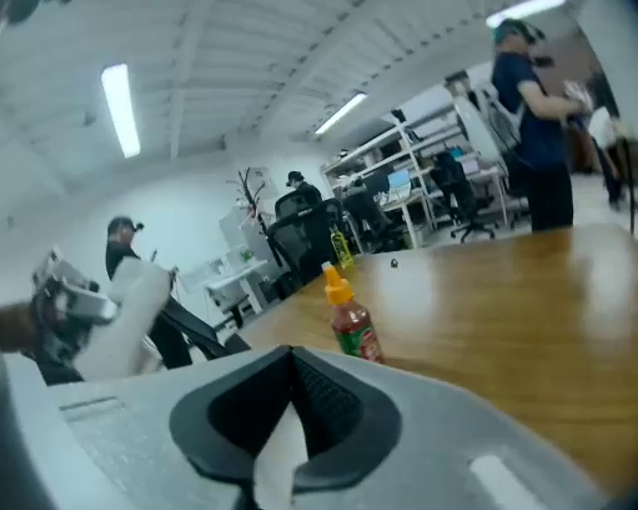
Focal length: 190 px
the spot at 131,159 depth (from camera) - 1.85 m
est. distance the spot at 219,209 to the spot at 357,94 - 2.88 m
the spot at 219,209/the spot at 251,345 farther from lens - The spot at 219,209
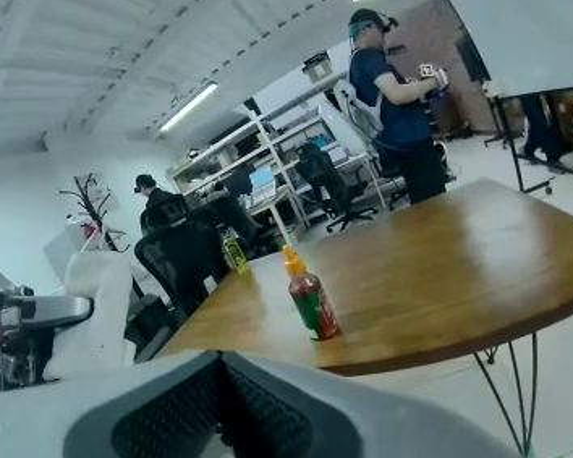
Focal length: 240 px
the spot at 266,8 depth (from camera) - 2.54 m
est. distance the spot at 63,109 to the spot at 114,29 - 1.27 m
the spot at 72,115/the spot at 28,186 farther from lens - The spot at 72,115
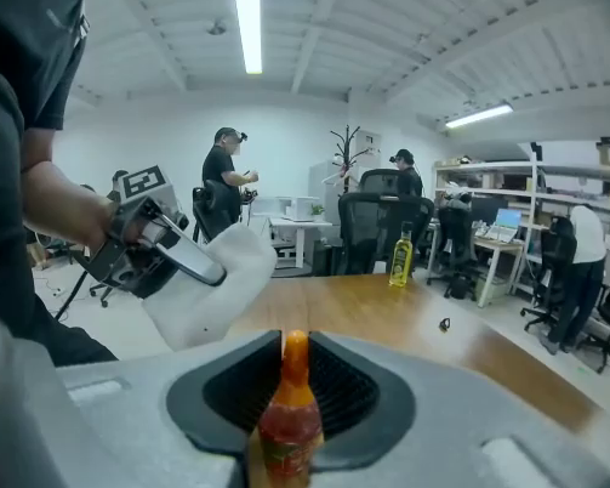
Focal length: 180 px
the spot at 411,239 depth (from camera) - 0.94 m
est. distance the spot at 411,239 to the spot at 269,74 - 3.05 m
the spot at 269,74/the spot at 222,188 farther from lens - The spot at 269,74
